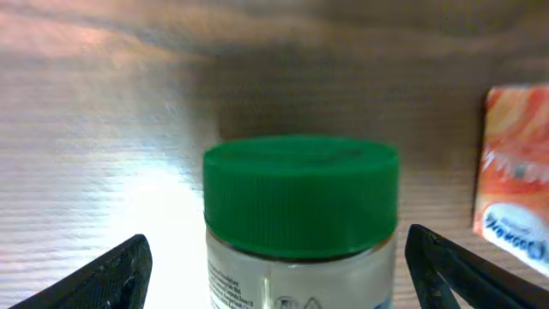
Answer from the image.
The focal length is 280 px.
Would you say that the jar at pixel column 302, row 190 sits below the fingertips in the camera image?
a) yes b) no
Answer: b
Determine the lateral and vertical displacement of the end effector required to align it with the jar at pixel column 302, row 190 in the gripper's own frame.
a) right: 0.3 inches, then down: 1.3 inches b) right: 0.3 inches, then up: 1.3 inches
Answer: b
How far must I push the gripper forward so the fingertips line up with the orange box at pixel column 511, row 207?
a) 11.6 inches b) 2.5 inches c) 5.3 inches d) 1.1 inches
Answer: d
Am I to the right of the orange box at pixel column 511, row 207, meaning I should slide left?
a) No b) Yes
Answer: a
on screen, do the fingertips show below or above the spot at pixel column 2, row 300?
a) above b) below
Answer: a
